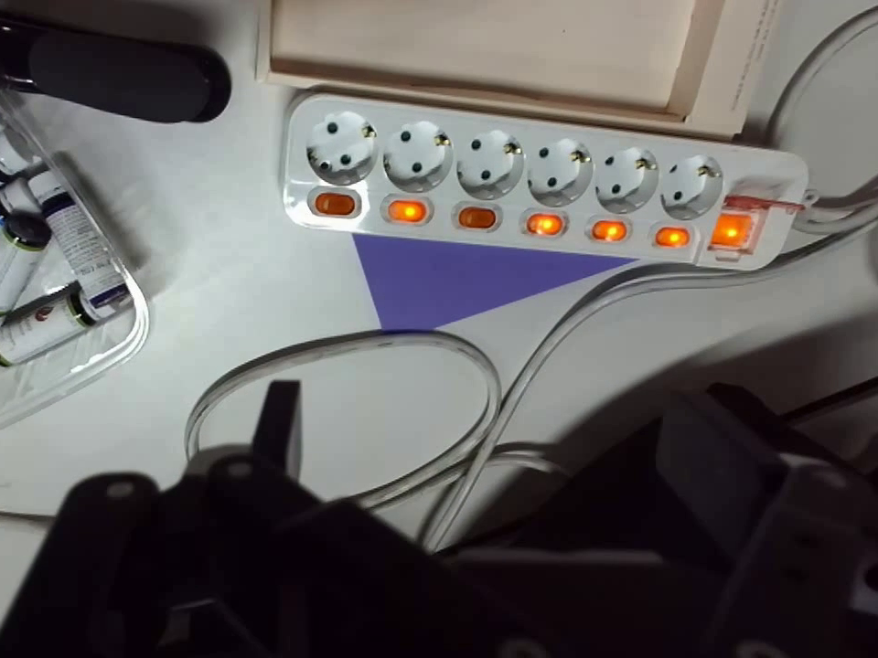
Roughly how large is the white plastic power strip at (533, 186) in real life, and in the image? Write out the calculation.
True size ≈ 30.9 cm
Endpoints: (284, 156), (793, 219)
Size in pixels = √((793 - 284)² + (219 - 156)²) = 513 px
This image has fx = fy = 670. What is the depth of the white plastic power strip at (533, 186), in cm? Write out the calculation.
Depth = focal length · true size / size in pixels = 670 · 30.9 / 513 = 40.4 cm
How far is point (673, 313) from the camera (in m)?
0.480
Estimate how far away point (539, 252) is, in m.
0.446
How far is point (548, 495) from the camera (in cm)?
53.2
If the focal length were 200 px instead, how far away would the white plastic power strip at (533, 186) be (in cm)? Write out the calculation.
Depth = focal length · true size / size in pixels = 200 · 30.9 / 513 = 12.0 cm
